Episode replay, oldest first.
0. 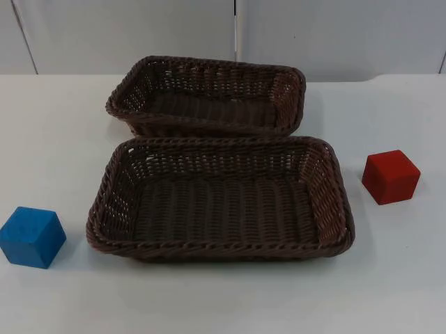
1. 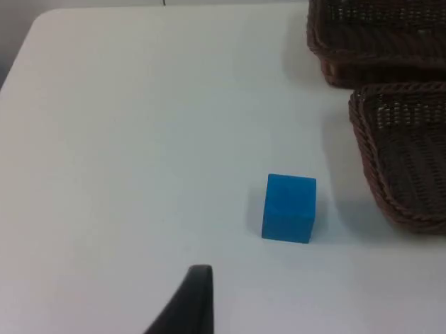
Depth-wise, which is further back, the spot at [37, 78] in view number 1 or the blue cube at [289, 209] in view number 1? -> spot at [37, 78] in view number 1
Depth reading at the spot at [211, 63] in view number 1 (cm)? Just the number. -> 64.4
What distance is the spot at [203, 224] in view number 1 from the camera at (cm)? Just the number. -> 46.5
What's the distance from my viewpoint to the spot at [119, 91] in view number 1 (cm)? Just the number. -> 60.8
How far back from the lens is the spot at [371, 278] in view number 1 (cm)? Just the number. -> 42.1
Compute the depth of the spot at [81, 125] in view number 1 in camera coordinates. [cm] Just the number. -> 56.5
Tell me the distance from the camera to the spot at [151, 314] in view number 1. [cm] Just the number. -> 40.3
